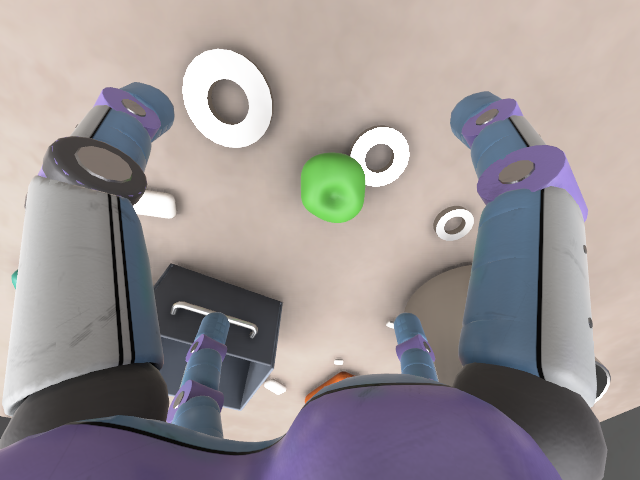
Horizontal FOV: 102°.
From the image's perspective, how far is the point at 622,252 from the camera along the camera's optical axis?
304mm

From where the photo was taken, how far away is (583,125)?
0.741 ft

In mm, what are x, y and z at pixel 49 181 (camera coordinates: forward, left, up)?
(62, 65, 14)

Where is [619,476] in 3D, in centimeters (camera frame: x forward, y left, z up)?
(104.5, -120.1, -94.9)

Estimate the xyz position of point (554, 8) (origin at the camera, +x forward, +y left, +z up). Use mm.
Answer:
(183, -165, 163)

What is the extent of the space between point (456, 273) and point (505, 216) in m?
0.26

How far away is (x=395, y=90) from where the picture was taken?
0.685 feet

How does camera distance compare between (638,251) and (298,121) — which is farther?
(638,251)

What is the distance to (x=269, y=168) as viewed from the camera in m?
0.24

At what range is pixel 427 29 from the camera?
0.19 metres

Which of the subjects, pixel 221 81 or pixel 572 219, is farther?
pixel 221 81

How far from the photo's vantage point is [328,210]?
0.22 m

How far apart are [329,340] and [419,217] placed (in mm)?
224

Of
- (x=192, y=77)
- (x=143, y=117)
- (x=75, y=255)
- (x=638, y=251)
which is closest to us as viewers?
(x=75, y=255)

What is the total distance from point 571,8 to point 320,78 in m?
0.18

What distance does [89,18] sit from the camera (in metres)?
0.18

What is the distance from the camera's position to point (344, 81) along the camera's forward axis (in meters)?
0.20

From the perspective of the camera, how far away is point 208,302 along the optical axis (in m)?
0.28

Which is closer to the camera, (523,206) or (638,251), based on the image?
(523,206)

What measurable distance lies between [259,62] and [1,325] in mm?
487

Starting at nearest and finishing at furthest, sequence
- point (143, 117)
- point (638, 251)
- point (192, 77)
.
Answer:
point (143, 117)
point (192, 77)
point (638, 251)

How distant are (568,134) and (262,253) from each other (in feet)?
1.02

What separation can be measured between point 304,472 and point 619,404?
82.3 cm
